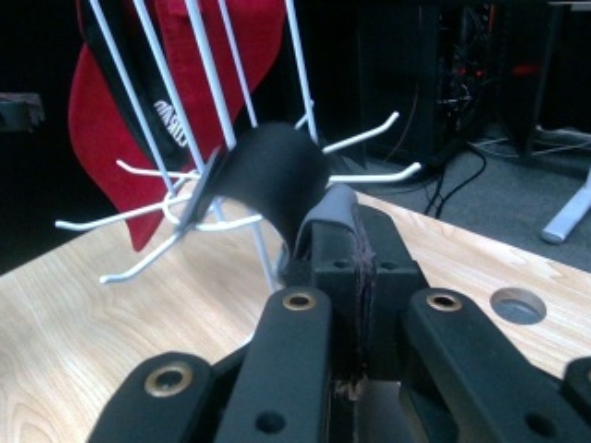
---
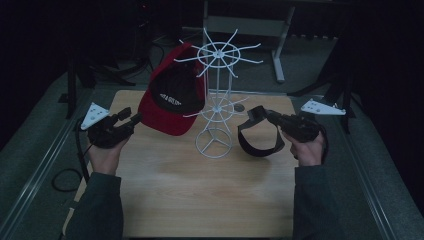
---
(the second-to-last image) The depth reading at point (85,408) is 370 millimetres.
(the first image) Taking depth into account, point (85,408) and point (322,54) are 1464 millimetres apart.
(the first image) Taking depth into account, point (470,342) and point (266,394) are 32 millimetres apart.
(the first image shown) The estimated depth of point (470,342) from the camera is 61 millimetres.
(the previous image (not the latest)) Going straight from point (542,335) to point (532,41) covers 1457 millimetres.
